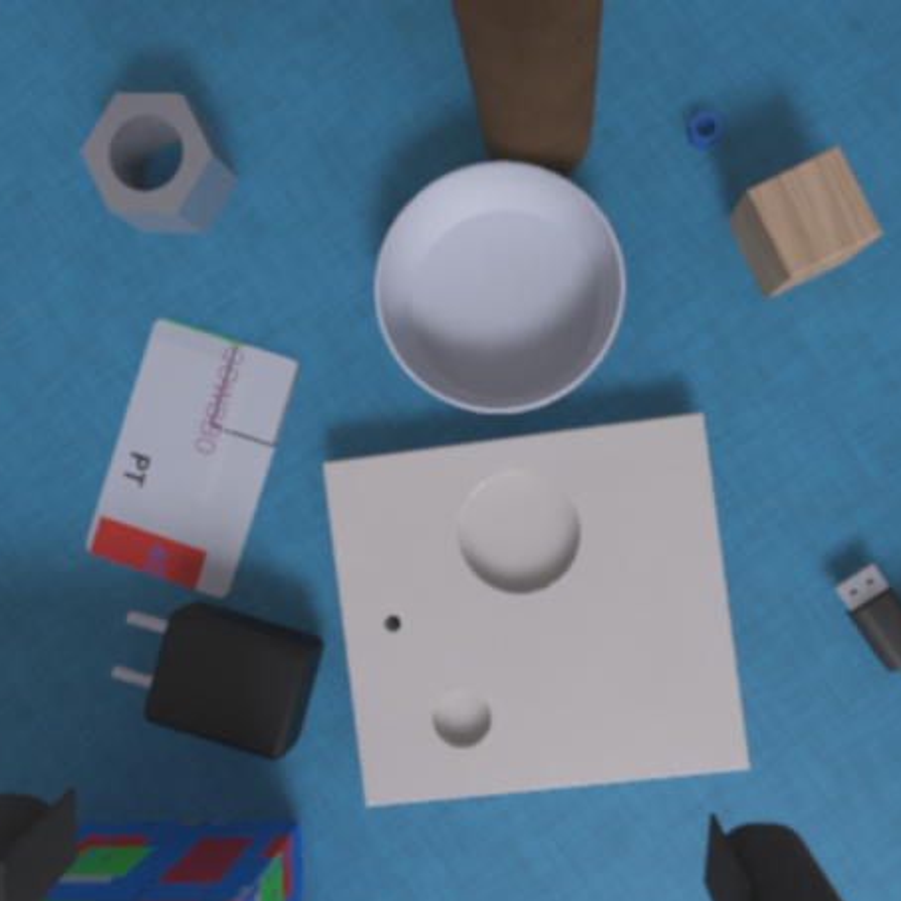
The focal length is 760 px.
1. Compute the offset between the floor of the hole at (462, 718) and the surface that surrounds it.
Approximately 0.5cm
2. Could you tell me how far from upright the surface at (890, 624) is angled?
Approximately 90°
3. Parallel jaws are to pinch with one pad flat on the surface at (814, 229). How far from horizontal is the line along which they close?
Approximately 90°
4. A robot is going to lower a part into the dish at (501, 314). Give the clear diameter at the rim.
Approximately 7.3cm
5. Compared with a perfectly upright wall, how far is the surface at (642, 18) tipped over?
Approximately 90°
